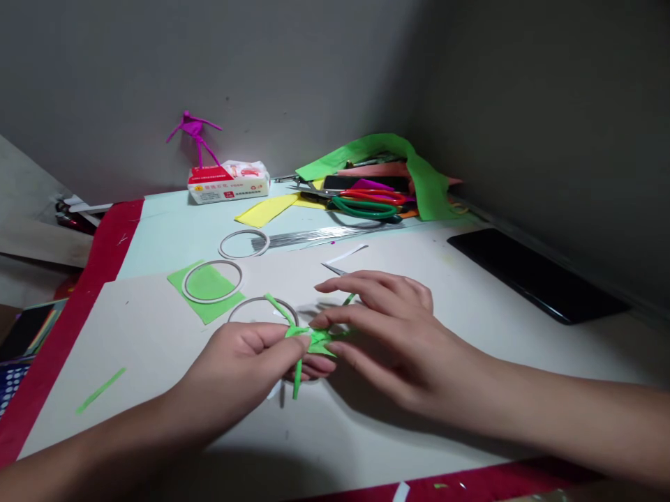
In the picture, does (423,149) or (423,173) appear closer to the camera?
(423,173)

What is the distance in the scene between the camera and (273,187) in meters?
0.487

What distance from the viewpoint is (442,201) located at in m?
0.435

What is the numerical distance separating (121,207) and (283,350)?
0.581 metres

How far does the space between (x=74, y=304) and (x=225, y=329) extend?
29.4 cm

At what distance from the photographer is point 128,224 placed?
35.1 cm

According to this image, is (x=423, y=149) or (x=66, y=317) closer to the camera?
(x=66, y=317)

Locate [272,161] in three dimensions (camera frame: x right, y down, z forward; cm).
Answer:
(-14.2, -27.0, 47.1)

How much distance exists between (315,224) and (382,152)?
0.319 m

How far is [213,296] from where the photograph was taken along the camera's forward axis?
0.804 ft

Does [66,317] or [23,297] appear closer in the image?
[66,317]

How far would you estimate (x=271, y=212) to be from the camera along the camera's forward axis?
40.8 cm

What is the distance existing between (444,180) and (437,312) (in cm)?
31.8

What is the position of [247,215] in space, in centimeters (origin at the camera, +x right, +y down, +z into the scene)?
(-17.1, -9.4, 39.7)

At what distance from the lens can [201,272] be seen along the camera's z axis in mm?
271

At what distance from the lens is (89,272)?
10.36 inches

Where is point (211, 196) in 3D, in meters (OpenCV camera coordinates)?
(-0.262, -0.155, 0.413)

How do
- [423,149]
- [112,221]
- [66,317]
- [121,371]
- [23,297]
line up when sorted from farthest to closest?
[23,297] → [423,149] → [112,221] → [66,317] → [121,371]

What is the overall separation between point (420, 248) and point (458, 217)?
12.4cm

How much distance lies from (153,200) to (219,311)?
0.404m

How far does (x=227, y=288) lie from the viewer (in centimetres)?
25.7

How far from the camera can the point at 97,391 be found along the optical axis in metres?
0.157

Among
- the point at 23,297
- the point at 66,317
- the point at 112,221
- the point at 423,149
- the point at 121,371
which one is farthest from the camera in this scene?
the point at 23,297
